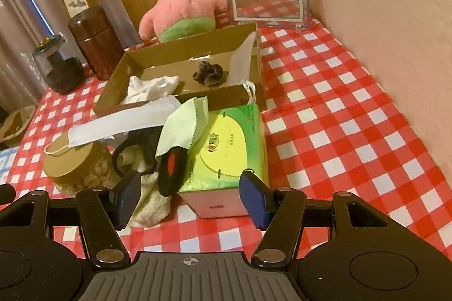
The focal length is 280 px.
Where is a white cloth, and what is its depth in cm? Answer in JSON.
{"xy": [157, 88], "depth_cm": 55.1}
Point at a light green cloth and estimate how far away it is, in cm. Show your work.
Pixel: (183, 128)
Edge pixels: (156, 156), (207, 102)
Size in pixels = √((207 - 156)² + (156 - 102)²) = 74 px
True size ≈ 9.9 cm
Depth = focal length × true size / size in pixels = 280 × 9.9 / 74 = 37.5 cm
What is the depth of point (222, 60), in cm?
61.8
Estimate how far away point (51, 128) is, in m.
0.669
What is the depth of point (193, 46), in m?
0.641
